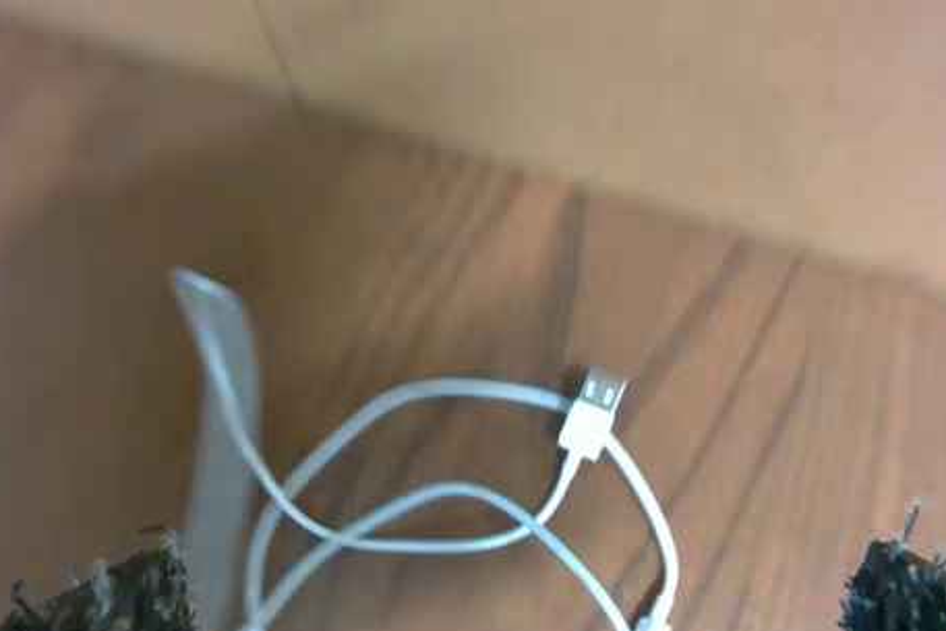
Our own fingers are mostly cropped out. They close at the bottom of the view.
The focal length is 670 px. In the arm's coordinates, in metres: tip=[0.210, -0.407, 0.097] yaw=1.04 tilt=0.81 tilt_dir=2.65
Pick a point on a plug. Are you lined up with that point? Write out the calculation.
Plug: at (586, 425)
Spot straight below the gripper: (516, 627)
Gap right in the picture ≈ 0.023 m
Gap up in the picture ≈ 0.058 m
Picture right, in the arm's axes = (cos(yaw), sin(yaw)) = (cos(1.04), sin(1.04)) = (0.506, 0.862)
Picture up, in the arm's axes = (-sin(yaw), cos(yaw)) = (-0.862, 0.506)
Move = gap right × picture right + gap up × picture up = 0.023 × (0.506, 0.862) + 0.058 × (-0.862, 0.506) = (-0.038, 0.049) m
Target = tip + move = (0.210, -0.407) + (-0.038, 0.049) = (0.172, -0.358) m
Distance to move = √((-0.038)² + 0.049²) = 0.062 m
Lined up (within 0.02 m)? 0.062 ≥ 0.02, so no
